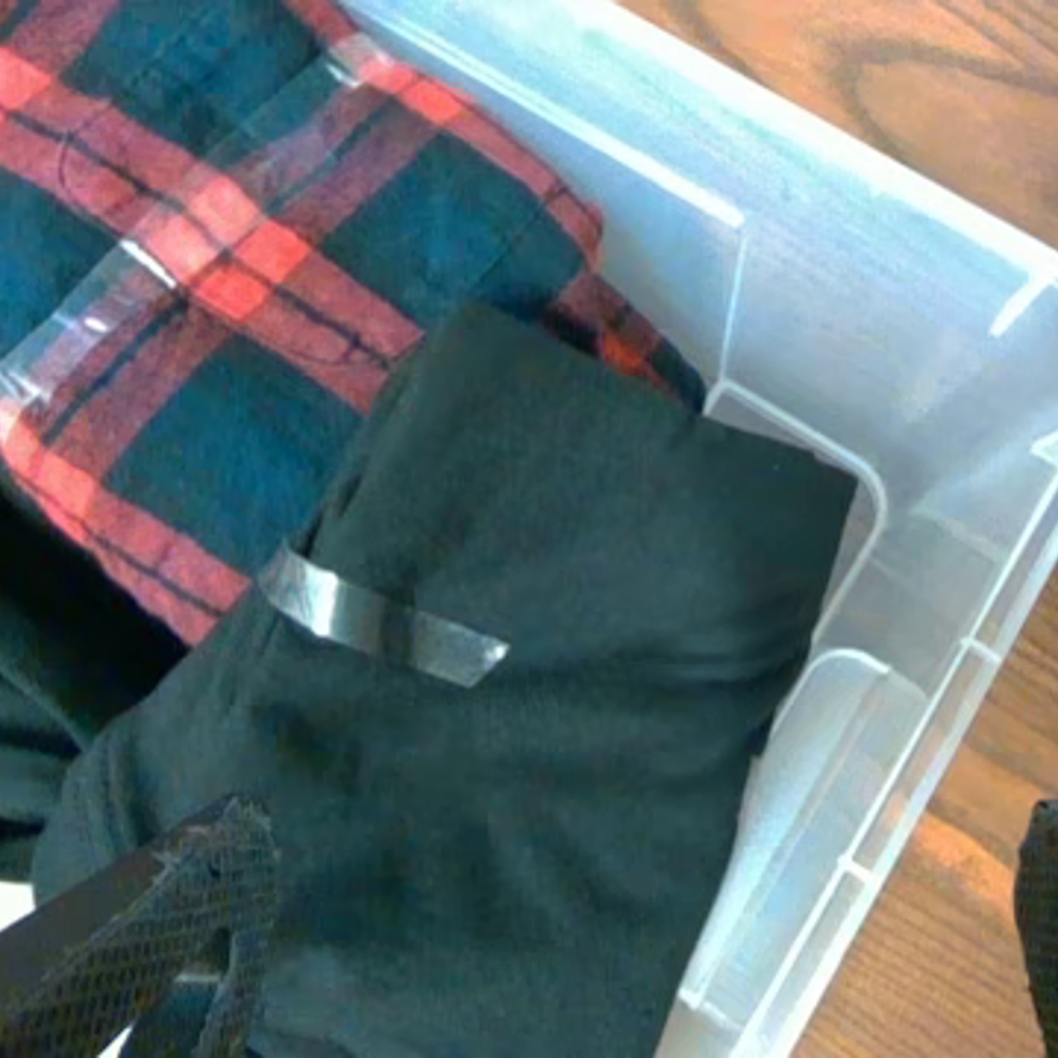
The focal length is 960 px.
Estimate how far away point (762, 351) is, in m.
0.300
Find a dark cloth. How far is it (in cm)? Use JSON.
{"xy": [506, 812], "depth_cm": 20.1}
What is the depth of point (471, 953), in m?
0.188
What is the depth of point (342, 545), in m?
0.204
